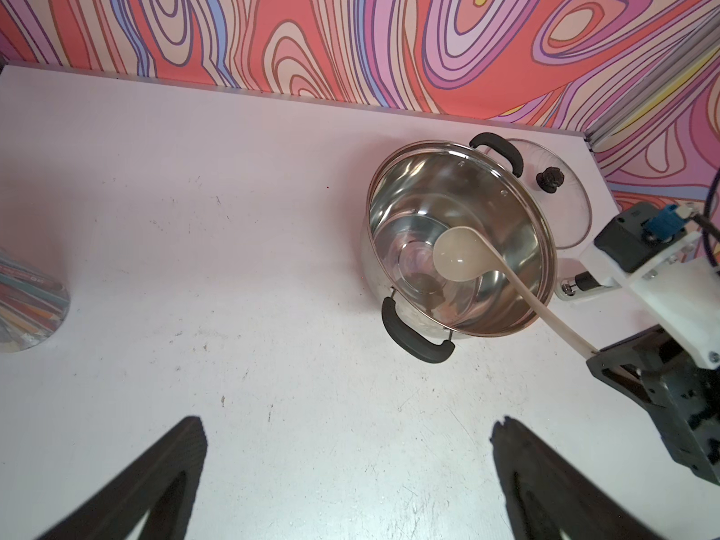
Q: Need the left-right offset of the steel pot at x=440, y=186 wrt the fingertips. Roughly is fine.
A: 14 centimeters right.
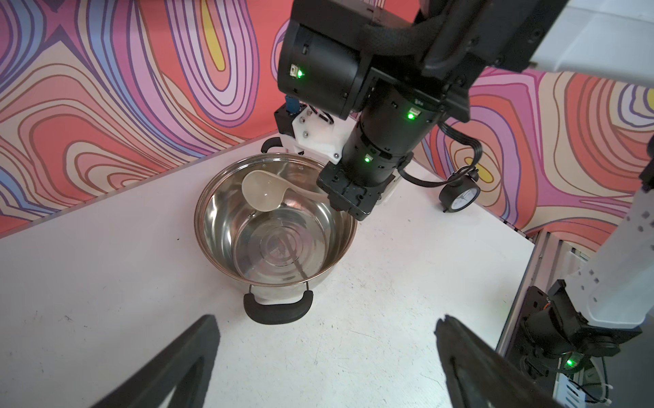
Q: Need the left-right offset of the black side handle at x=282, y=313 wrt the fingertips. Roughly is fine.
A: 5 centimeters left.
